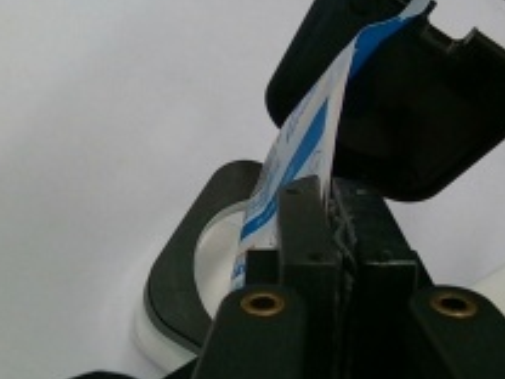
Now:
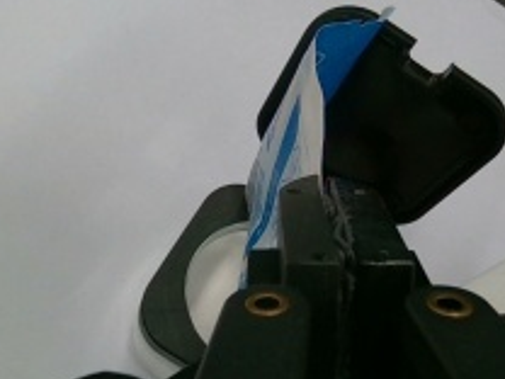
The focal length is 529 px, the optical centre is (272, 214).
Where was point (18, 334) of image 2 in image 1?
[16, 323]
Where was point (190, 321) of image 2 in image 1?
[200, 302]
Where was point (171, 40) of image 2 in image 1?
[171, 25]
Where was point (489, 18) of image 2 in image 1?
[490, 8]
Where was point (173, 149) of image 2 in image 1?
[175, 135]
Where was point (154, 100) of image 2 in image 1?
[154, 86]
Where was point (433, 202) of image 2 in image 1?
[450, 178]
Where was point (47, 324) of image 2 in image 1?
[46, 313]
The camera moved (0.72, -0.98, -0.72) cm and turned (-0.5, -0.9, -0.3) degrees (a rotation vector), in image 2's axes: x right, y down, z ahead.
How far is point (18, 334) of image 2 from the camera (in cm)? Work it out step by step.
Match in image 1: (16, 323)
Lens distortion: small
Without the rotation = (16, 323) rotated by (0.5, 0.9, 0.3) degrees = (26, 316)
Disparity in y = 316 - 334 = -18 px
Pixels from centre = 316 - 214 = 102 px
Depth = (focal length · move down - pixels from centre · move ahead) / disparity = (529 · (-0.98) - 102 · (-0.72)) / (-18) = (-518.42 - (-73.44)) / (-18) = -444.98 / (-18) = 24.7 cm
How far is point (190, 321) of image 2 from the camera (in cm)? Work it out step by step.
Match in image 1: (200, 302)
Lens distortion: small
Without the rotation = (200, 302) rotated by (0.5, 0.9, 0.3) degrees = (208, 297)
Disparity in y = 297 - 321 = -24 px
Pixels from centre = 297 - 214 = 83 px
Depth = (focal length · move down - pixels from centre · move ahead) / disparity = (529 · (-0.98) - 83 · (-0.72)) / (-24) = (-518.42 - (-59.76)) / (-24) = -458.66 / (-24) = 19.1 cm
